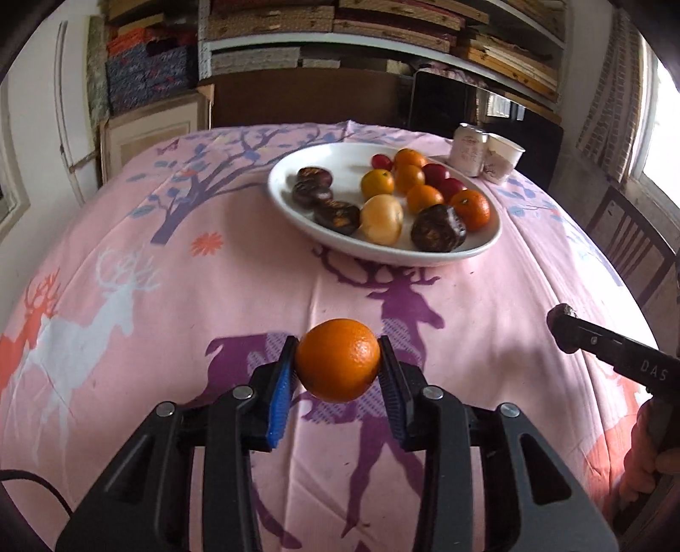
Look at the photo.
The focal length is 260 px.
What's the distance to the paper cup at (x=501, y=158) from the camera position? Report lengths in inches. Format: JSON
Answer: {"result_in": 13.9}
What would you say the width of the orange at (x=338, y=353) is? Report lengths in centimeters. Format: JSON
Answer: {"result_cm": 3.5}
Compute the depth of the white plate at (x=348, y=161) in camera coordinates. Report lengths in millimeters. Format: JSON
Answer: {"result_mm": 335}
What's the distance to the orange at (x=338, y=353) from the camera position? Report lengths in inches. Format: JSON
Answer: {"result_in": 3.8}
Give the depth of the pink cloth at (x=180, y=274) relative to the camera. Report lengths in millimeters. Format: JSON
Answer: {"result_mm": 190}
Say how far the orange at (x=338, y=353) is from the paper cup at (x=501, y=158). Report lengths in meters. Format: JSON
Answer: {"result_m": 0.451}
